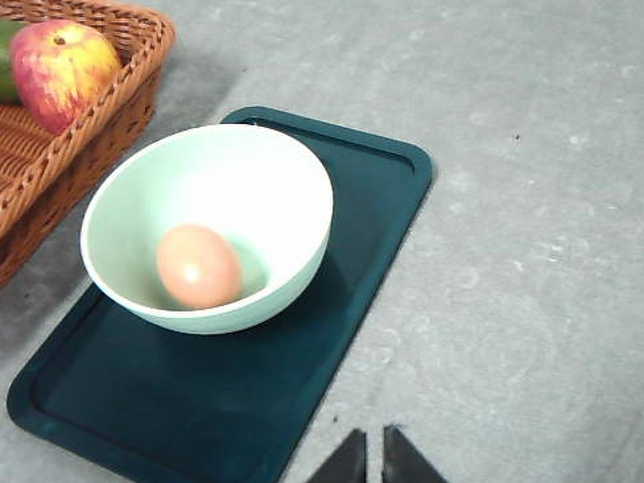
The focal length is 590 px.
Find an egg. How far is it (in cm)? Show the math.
Location: (198, 265)
Edges: (159, 273), (238, 258)
Size in pixels = √((238 − 159)² + (273 − 258)²) = 80 px
Real size ≈ 4.3 cm
Depth = focal length × real size ÷ size in pixels = 590 × 4.3 ÷ 80 = 31.7 cm
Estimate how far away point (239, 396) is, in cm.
32.5
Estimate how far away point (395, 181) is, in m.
0.403
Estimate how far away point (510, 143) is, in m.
0.420
